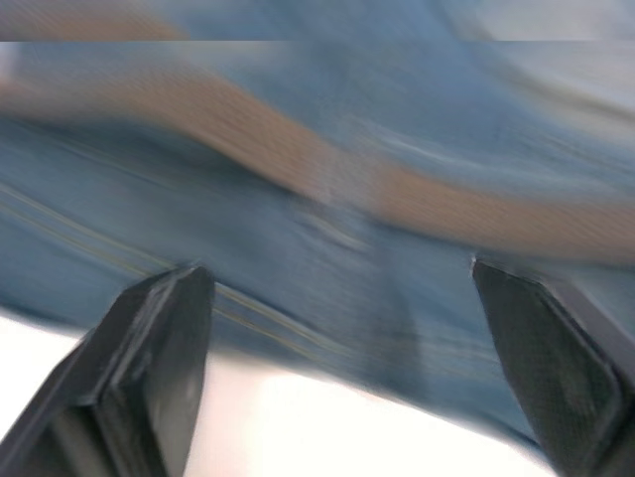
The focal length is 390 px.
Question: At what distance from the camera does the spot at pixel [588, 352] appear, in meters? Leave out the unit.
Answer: 0.061

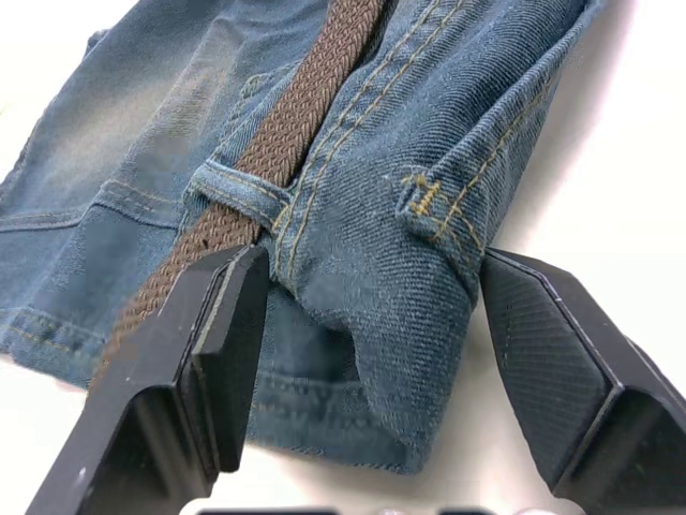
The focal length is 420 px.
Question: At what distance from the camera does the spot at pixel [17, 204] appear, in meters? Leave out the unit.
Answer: 0.201

